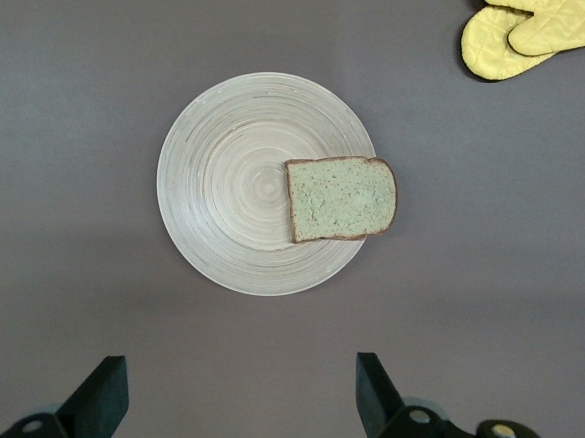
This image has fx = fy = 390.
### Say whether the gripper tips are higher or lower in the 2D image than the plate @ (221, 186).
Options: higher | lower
lower

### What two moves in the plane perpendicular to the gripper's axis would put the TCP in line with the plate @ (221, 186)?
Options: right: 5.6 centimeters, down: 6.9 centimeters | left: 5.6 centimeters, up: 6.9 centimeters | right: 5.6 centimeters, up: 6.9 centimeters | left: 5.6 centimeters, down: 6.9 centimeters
left: 5.6 centimeters, up: 6.9 centimeters

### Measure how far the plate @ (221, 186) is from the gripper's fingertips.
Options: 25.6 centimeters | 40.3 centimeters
40.3 centimeters

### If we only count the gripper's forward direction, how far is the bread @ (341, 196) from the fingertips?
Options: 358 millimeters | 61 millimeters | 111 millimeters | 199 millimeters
358 millimeters

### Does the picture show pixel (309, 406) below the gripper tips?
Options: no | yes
yes

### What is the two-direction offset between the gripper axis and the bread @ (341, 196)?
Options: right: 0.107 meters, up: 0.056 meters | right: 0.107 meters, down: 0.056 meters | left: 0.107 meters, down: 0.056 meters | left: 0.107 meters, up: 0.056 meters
right: 0.107 meters, up: 0.056 meters

